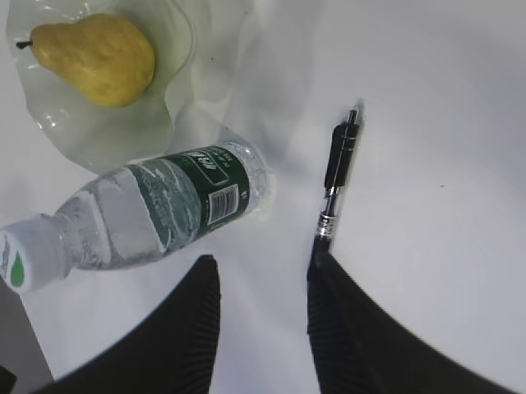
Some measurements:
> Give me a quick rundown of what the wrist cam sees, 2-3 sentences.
A clear plastic bottle with a green label lies on its side on a white surface, next to a pale bowl holding a yellow pear. A black and silver pen lies to the right of the bottle. Two dark gripper fingers come in from the bottom edge.
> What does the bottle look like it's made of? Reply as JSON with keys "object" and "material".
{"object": "bottle", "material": "clear plastic"}
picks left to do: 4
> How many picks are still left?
4 picks
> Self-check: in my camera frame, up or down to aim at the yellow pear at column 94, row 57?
Up in the wrist-cam view.
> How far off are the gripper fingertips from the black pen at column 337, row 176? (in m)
About 0.162 metres from the black pen at column 337, row 176.
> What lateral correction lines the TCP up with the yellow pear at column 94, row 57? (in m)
About 0.120 metres left, I think.
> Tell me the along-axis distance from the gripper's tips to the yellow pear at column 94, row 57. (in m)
Approximately 0.218 metres.
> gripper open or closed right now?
Open, fingers apart
